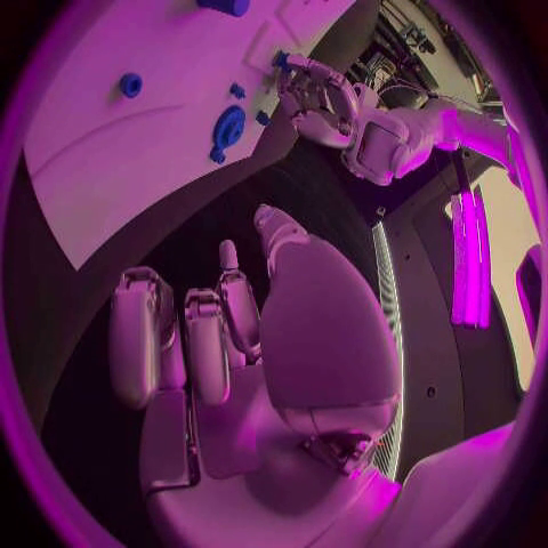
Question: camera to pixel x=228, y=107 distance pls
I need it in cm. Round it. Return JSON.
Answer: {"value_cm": 16}

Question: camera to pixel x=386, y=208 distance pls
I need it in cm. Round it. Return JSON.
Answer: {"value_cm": 230}

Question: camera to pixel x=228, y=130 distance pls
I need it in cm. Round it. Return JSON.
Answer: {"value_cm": 18}

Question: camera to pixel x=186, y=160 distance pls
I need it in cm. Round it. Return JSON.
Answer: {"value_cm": 17}

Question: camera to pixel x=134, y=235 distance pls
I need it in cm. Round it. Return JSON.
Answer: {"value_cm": 17}

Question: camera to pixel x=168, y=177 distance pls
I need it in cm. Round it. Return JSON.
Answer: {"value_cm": 16}

